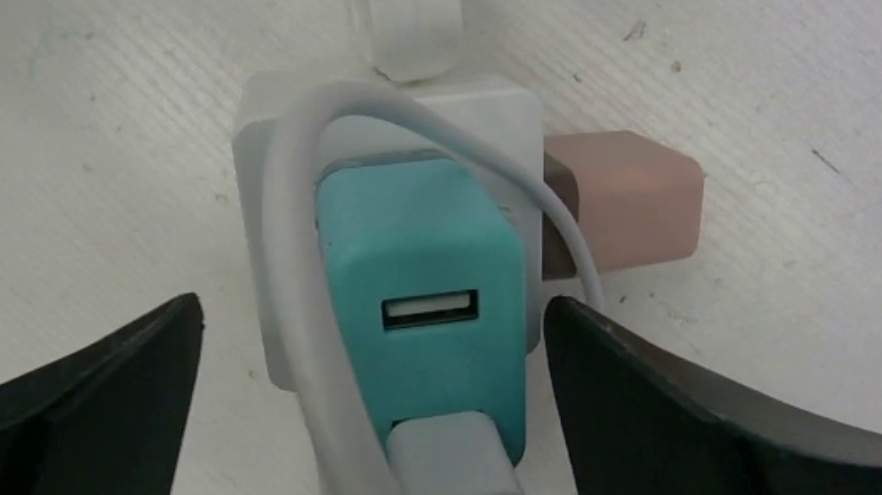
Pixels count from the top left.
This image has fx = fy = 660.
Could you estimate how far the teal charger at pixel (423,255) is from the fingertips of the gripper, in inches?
I estimate 2.7 in.
